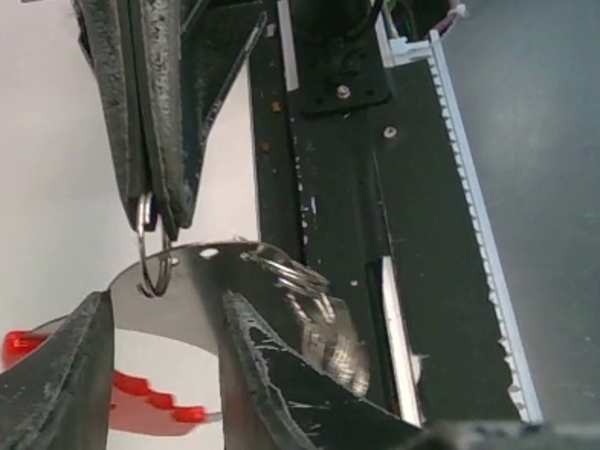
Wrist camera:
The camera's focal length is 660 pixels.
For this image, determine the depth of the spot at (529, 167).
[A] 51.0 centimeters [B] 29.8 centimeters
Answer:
[A] 51.0 centimeters
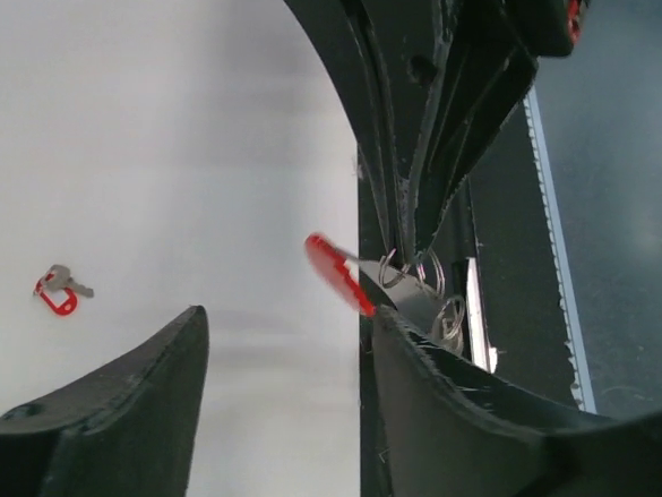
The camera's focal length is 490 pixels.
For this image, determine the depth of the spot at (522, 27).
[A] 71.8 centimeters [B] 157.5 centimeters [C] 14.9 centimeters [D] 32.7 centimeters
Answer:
[C] 14.9 centimeters
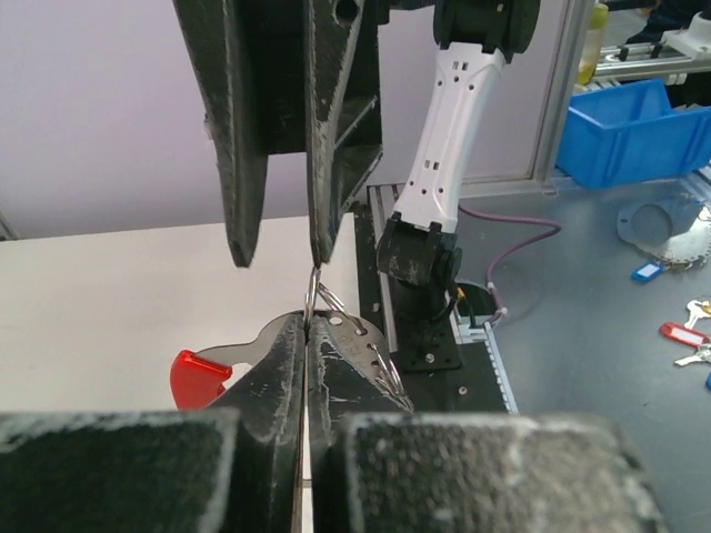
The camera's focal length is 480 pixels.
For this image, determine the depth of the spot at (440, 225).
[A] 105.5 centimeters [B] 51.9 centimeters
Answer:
[B] 51.9 centimeters
